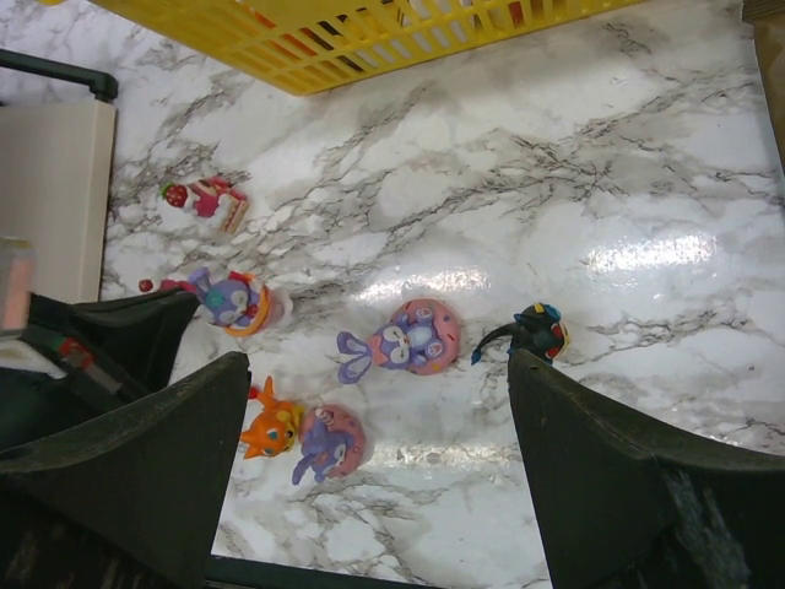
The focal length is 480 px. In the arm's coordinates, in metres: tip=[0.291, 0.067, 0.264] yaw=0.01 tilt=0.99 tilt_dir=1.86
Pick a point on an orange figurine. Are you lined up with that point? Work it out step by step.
Orange figurine: at (271, 436)
Spot straight below the gripper: (511, 340)
Error right in the picture ≈ -0.187 m
Error up in the picture ≈ -0.077 m
Picture right, in the arm's axes = (cos(yaw), sin(yaw)) = (cos(0.01), sin(0.01)) = (1.000, 0.010)
Picture up, in the arm's axes = (-sin(yaw), cos(yaw)) = (-0.010, 1.000)
Move = error right × picture right + error up × picture up = -0.187 × (1.000, 0.010) + (-0.077) × (-0.010, 1.000) = (-0.186, -0.079) m
Target = tip + move = (0.291, 0.067) + (-0.186, -0.079) = (0.105, -0.012) m
Distance to move = √((-0.186)² + (-0.079)²) = 0.202 m
Lined up (within 0.02 m)? 0.202 ≥ 0.02, so no
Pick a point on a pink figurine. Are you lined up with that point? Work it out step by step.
Pink figurine: at (211, 199)
Spot straight below the gripper: (511, 340)
Error right in the picture ≈ -0.261 m
Error up in the picture ≈ 0.132 m
Picture right, in the arm's axes = (cos(yaw), sin(yaw)) = (cos(0.01), sin(0.01)) = (1.000, 0.010)
Picture up, in the arm's axes = (-sin(yaw), cos(yaw)) = (-0.010, 1.000)
Move = error right × picture right + error up × picture up = -0.261 × (1.000, 0.010) + 0.132 × (-0.010, 1.000) = (-0.262, 0.129) m
Target = tip + move = (0.291, 0.067) + (-0.262, 0.129) = (0.029, 0.196) m
Distance to move = √((-0.262)² + 0.129²) = 0.292 m
Lined up (within 0.02 m)? 0.292 ≥ 0.02, so no
